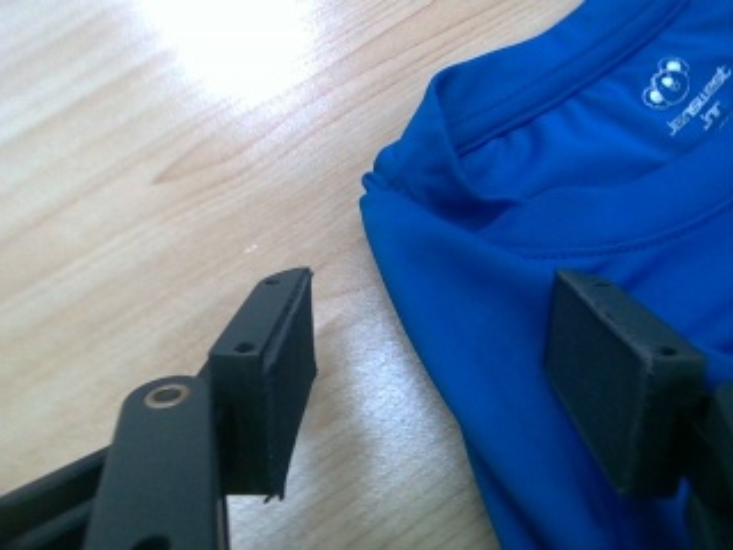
What is the distance between the blue cloth at pixel 647,207 and point 92,393, measured point to point in cm? A rough figure will do. Digits only.
13
Judging by depth only, is point 493,301 nearer to the viewer than point 92,393? True or false?
True
what is distance of the blue cloth at pixel 647,207 to the camera
Measure in cm. A rough figure will do. Digits only.
10
Please report the distance between the lens and point 83,283. Measure in cm. A rough figure will do. Digits only.
13
